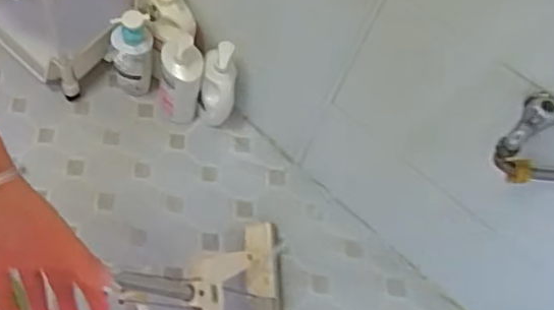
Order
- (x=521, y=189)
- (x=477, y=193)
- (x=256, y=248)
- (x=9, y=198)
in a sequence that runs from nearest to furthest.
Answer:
1. (x=9, y=198)
2. (x=521, y=189)
3. (x=477, y=193)
4. (x=256, y=248)

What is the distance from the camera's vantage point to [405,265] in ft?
3.980

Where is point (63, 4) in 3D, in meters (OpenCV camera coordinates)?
(-0.442, -0.314, 1.153)

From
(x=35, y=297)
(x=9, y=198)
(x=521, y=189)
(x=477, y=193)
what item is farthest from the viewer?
(x=477, y=193)

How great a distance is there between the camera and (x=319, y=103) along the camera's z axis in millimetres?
1089

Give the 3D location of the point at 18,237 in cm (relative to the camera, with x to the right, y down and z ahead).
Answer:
(-18.4, 6.1, 40.4)

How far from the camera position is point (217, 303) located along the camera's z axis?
3.103 ft

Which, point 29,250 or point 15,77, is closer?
point 29,250

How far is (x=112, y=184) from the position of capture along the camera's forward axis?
46.19 inches

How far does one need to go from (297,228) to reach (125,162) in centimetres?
36.4

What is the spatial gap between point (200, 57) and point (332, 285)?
489 millimetres

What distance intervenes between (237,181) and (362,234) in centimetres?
25.1

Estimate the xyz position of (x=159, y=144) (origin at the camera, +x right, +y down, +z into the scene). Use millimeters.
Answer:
(-245, -20, 1216)

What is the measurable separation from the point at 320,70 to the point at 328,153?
17.0cm

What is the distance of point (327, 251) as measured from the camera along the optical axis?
1.200 metres

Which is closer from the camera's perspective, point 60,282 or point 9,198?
point 9,198

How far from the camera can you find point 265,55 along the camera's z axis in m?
1.099

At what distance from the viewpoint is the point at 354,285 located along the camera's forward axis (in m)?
1.187

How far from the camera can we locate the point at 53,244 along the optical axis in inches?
15.99

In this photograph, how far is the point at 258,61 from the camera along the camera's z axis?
1.108 meters

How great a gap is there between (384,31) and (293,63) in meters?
0.182

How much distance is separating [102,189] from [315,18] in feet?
1.743
